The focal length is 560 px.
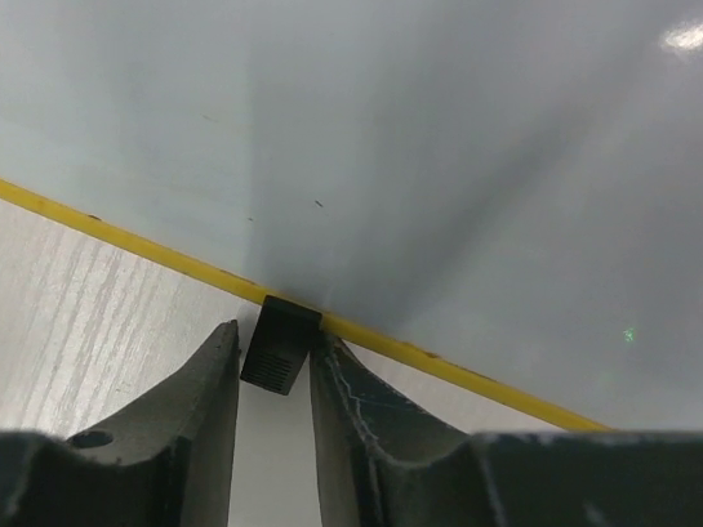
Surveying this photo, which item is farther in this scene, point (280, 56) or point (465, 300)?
point (465, 300)

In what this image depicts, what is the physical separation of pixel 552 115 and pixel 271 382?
8.6 cm

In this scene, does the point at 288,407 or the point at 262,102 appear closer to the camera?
the point at 262,102

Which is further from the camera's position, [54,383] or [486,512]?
[54,383]

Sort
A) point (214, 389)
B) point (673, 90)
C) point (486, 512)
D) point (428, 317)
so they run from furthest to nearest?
point (428, 317)
point (673, 90)
point (214, 389)
point (486, 512)

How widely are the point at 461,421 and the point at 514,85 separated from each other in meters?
0.088

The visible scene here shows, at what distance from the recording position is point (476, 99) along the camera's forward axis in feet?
0.380

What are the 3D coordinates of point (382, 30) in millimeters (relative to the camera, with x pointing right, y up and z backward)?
(6, 45, -110)

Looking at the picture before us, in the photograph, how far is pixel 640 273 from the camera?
0.425 ft

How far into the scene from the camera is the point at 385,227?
0.127 metres

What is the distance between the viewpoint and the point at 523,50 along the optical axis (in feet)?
0.371

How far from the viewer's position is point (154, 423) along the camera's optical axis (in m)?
0.079

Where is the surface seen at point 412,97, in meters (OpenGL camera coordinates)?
(0.012, 0.034, -0.115)

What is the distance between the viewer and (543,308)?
0.441ft

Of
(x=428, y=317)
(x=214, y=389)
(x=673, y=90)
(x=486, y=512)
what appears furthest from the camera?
(x=428, y=317)

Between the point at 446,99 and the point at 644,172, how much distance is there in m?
0.043

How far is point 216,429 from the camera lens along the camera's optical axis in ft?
0.272

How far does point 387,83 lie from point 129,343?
9.5 cm

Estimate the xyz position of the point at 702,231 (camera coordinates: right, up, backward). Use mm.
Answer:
(72, 7, -126)

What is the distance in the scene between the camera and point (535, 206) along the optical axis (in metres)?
0.125

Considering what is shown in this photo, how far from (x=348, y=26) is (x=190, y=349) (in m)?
0.091

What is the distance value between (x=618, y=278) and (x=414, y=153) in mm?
53

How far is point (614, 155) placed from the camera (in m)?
0.121
